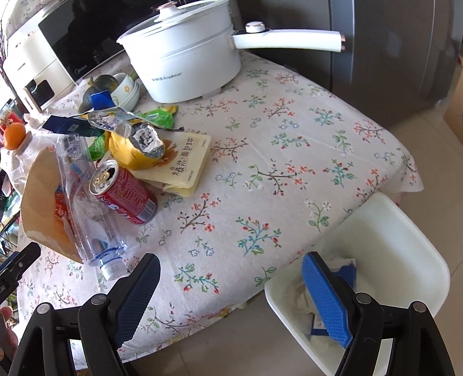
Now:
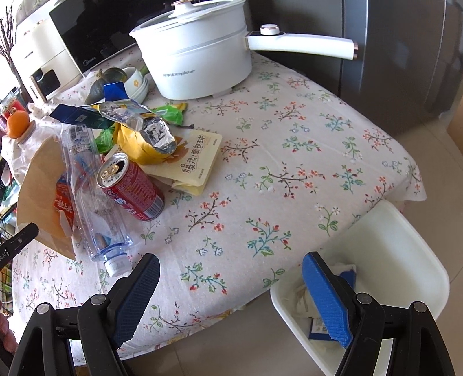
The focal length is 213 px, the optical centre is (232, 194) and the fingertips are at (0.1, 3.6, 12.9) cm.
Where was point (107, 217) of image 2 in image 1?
[103, 222]
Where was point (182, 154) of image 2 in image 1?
[172, 157]
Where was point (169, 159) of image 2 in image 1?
[159, 163]
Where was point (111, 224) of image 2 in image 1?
[107, 229]
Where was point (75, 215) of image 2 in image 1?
[71, 222]
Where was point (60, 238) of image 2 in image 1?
[65, 244]
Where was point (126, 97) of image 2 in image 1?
[113, 105]
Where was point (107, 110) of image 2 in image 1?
[96, 119]
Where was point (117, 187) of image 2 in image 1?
[109, 193]
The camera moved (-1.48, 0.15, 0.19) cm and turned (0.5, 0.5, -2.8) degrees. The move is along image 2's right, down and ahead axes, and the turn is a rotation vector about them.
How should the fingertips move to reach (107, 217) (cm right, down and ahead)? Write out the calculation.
Match in image 1: (103, 222)
Lens distortion: too large to triangulate
Depth ≈ 22.7 cm
Right of the camera ≈ -15.3 cm
Down from the camera ≈ 2.8 cm
From the fingertips = (right, down, depth) − fingertips = (-15.3, 2.8, 22.7) − (0.1, 3.6, 12.9) = (-15.4, -0.8, 9.8) cm
Between the fingers? no
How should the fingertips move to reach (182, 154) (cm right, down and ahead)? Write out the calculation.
Match in image 1: (172, 157)
Lens distortion: too large to triangulate
Depth ≈ 27.5 cm
Right of the camera ≈ -6.6 cm
Down from the camera ≈ -5.3 cm
From the fingertips = (right, down, depth) − fingertips = (-6.6, -5.3, 27.5) − (0.1, 3.6, 12.9) = (-6.7, -8.9, 14.6) cm
Between the fingers? no
